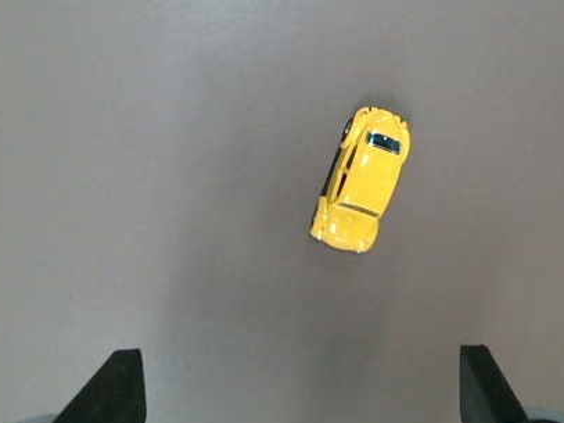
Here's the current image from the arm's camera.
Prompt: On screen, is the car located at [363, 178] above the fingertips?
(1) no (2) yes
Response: (2)

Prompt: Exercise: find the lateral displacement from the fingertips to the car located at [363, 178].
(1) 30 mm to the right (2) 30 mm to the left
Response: (1)

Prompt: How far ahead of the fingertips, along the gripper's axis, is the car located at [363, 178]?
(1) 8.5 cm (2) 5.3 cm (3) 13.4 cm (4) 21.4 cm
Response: (4)

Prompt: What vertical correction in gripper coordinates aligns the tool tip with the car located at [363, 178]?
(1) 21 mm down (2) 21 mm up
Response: (2)

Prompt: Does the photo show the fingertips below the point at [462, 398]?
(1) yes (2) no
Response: (2)

